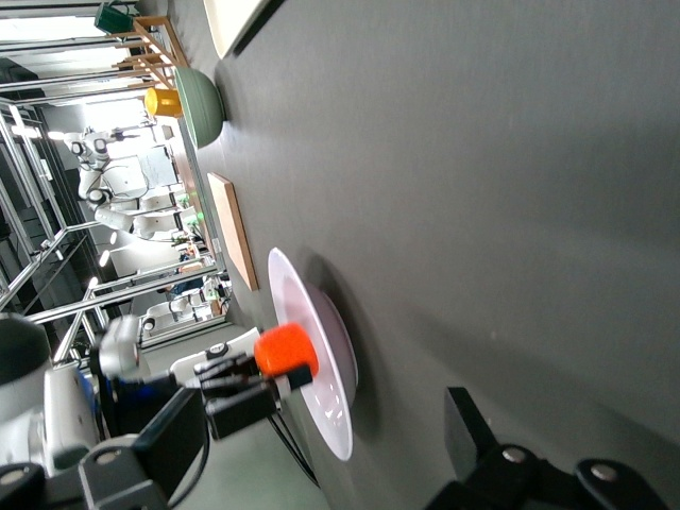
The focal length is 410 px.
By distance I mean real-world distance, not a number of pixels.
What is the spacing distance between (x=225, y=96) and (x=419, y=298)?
53.2cm

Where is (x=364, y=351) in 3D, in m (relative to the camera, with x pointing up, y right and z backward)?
(-0.081, 0.018, -0.353)

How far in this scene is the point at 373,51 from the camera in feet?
0.690

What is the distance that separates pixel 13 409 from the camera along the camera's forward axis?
1.030ft

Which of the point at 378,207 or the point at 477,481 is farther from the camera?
the point at 378,207

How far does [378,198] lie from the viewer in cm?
25.1

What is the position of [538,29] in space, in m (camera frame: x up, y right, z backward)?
(0.069, 0.059, -0.123)

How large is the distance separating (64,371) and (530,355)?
0.329m

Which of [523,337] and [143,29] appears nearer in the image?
[523,337]

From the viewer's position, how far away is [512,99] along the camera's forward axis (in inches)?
5.47

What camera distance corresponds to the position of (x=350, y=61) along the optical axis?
0.236 m

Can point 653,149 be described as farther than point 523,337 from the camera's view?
No

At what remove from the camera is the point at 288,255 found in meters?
0.528

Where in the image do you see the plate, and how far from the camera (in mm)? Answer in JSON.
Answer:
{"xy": [324, 384], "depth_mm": 453}

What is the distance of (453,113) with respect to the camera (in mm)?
168

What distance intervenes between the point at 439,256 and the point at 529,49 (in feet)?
0.339

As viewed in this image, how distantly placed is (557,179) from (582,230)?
1.8 centimetres

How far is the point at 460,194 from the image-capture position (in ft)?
0.586
